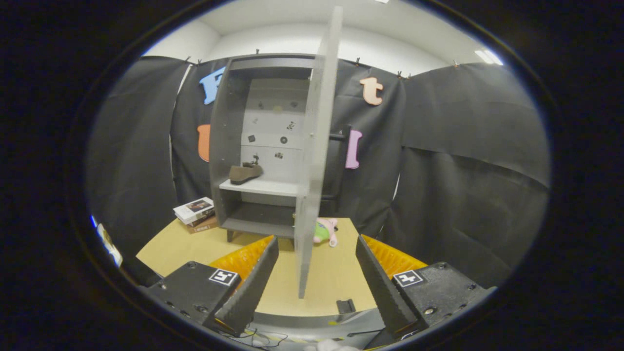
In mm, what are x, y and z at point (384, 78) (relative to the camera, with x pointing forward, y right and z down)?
(422, 253, -421)

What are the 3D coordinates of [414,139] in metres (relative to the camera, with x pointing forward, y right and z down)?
(0.446, 0.335, -0.150)

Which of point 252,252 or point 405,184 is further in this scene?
point 405,184

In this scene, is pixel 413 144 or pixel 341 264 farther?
pixel 413 144

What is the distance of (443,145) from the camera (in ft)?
1.096

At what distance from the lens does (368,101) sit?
1.487ft

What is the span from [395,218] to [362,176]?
0.235 metres

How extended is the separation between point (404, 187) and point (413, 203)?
3.05 inches

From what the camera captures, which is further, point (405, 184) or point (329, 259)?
point (405, 184)

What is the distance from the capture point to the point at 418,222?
429 millimetres

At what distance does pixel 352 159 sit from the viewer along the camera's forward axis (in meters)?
0.510

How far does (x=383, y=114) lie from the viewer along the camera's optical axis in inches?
18.52

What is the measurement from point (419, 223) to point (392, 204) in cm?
15.5

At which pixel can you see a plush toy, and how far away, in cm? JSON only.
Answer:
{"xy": [325, 231], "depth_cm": 37.4}

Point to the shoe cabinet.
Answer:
[229, 146]

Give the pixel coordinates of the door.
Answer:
(314,160)

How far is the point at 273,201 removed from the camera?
1.331 ft

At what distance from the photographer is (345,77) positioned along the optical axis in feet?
1.403

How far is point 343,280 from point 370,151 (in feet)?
1.475

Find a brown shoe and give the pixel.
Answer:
[245, 172]

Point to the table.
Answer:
[165,248]

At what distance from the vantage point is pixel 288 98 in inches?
12.54
